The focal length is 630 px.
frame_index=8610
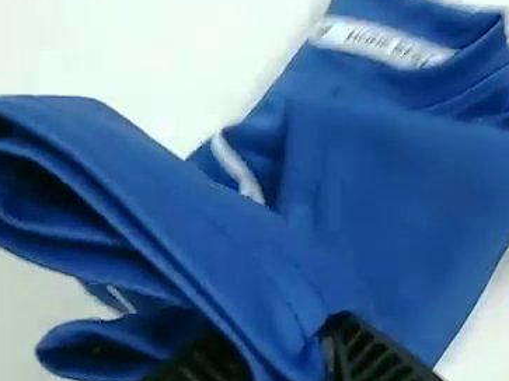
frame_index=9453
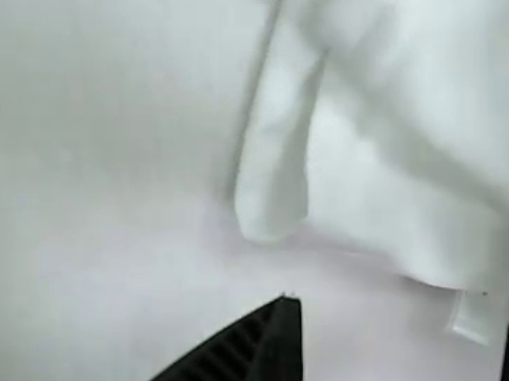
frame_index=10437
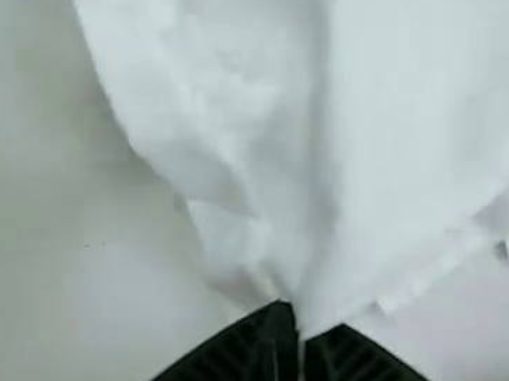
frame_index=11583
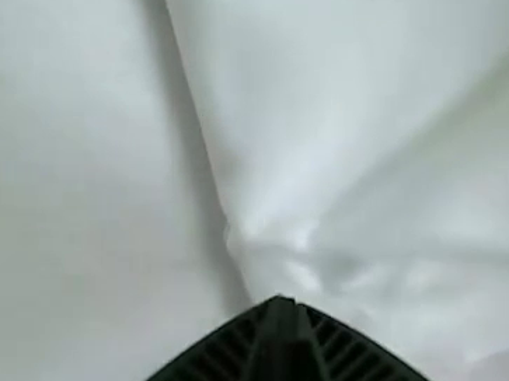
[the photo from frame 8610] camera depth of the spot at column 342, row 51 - 22.6 cm
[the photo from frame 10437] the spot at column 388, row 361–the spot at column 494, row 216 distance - 12.4 cm
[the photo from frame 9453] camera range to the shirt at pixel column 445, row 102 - 15.9 cm
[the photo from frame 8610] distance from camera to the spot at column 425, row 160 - 20.1 cm
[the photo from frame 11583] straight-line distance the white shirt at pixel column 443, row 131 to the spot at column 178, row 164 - 6.2 cm
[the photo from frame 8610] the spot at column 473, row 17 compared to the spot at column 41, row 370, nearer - the spot at column 473, row 17
